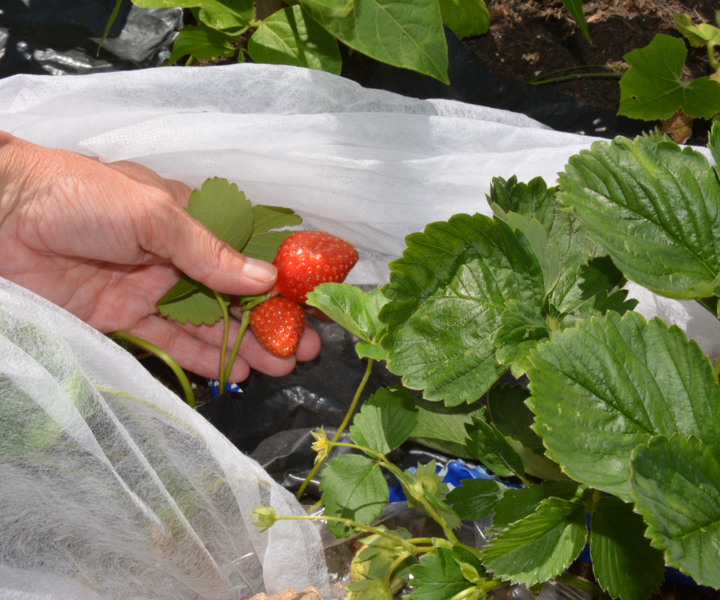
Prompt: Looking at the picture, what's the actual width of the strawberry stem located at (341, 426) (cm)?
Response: Approx. 0.3 cm.

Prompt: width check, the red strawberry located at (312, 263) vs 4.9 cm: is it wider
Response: Nope.

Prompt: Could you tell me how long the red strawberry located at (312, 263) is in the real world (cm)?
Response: Approx. 4.6 cm.

